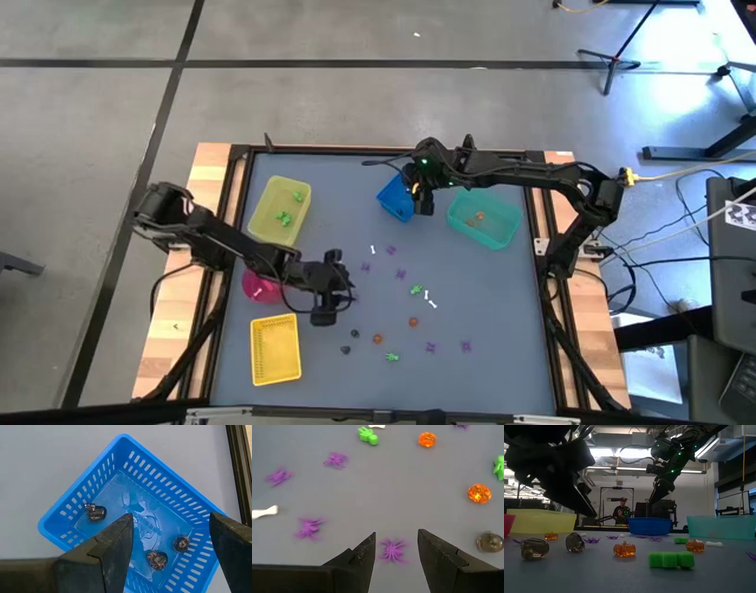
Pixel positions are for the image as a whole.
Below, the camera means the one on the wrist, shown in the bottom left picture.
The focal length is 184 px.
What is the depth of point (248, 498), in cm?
25.9
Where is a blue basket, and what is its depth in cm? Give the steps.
Pixel: (68, 512)
Edges: (77, 478), (208, 585)
Size in pixels = √((208 - 77)² + (585 - 478)²) = 169 px
Physical size ≈ 15.1 cm
Depth = focal length · physical size / size in pixels = 184 · 15.1 / 169 = 16.4 cm
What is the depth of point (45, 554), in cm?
18.4
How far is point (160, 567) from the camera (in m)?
0.20
